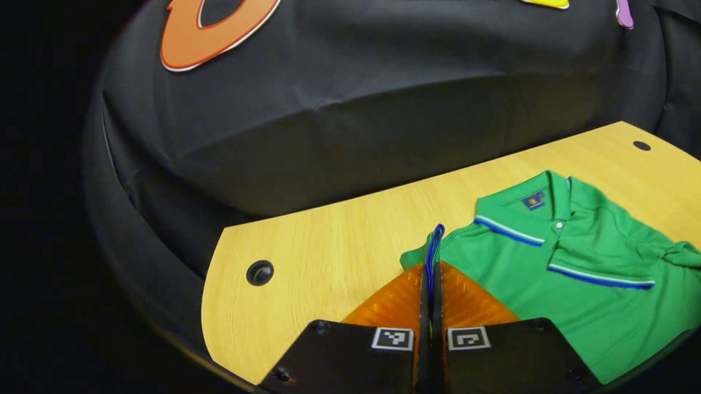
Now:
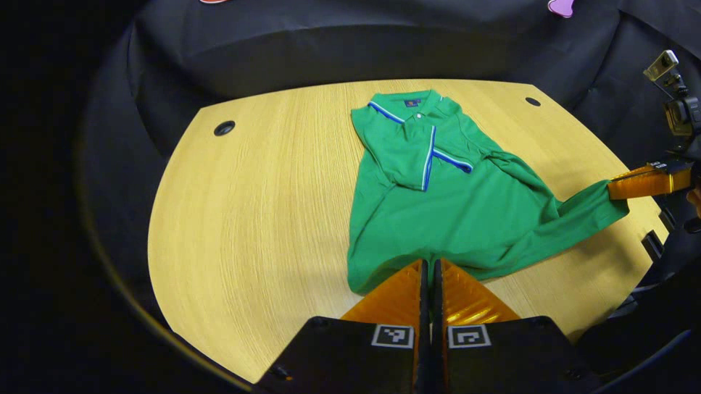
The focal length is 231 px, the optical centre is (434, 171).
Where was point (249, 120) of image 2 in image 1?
[293, 259]
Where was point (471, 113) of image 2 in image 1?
[607, 192]
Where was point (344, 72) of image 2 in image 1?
[416, 163]
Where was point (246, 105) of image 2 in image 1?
[282, 231]
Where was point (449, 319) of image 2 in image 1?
on the gripper
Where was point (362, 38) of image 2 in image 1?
[430, 107]
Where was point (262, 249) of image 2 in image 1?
out of view
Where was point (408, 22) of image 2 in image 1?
[489, 71]
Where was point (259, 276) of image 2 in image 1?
out of view
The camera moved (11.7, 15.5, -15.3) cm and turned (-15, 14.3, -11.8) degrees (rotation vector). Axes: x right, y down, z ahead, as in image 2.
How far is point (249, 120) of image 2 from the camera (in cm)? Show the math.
Match in image 1: (293, 259)
Lens distortion: too large to triangulate
Estimated depth ≈ 36.9 cm
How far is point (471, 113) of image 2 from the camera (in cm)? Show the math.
Match in image 1: (607, 192)
Lens distortion: too large to triangulate
Estimated depth ≈ 51.2 cm
